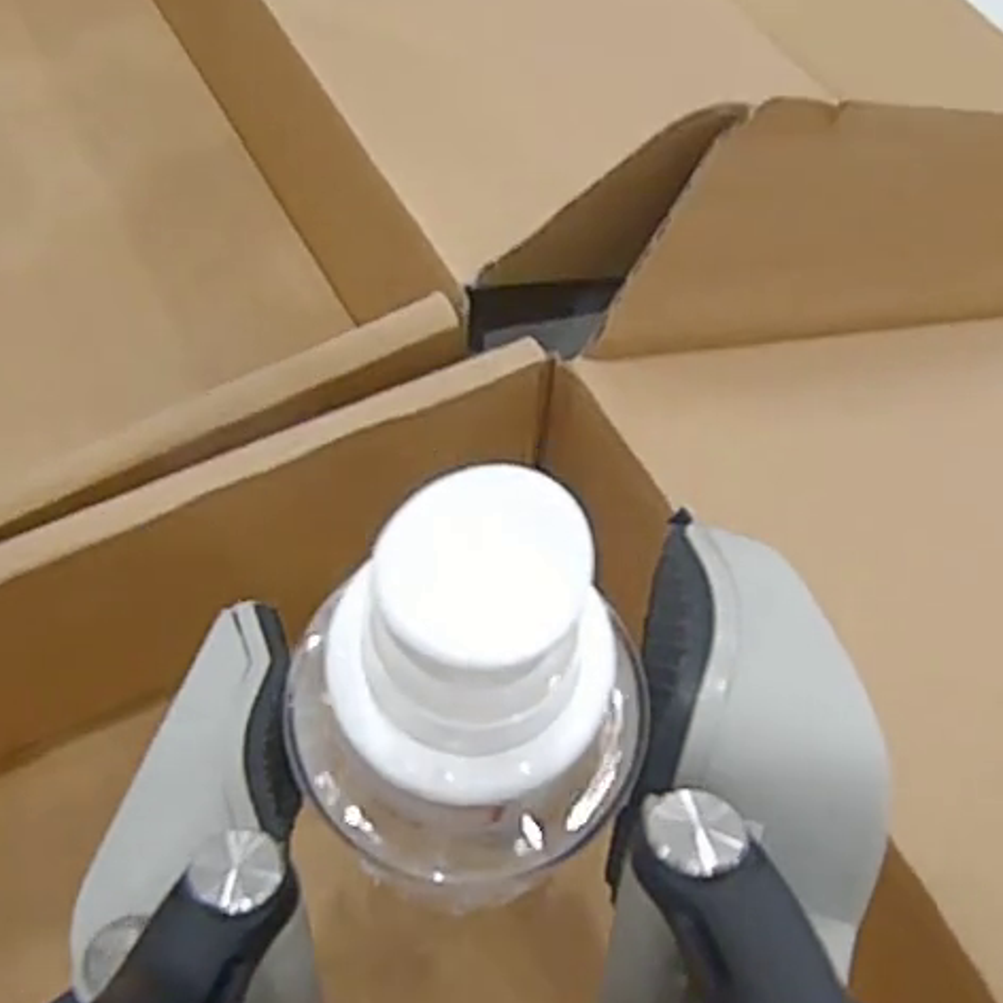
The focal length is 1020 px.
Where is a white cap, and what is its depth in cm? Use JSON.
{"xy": [474, 664], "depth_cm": 8.6}
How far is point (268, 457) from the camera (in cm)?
19.8
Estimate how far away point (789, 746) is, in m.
0.10
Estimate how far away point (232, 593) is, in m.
0.23
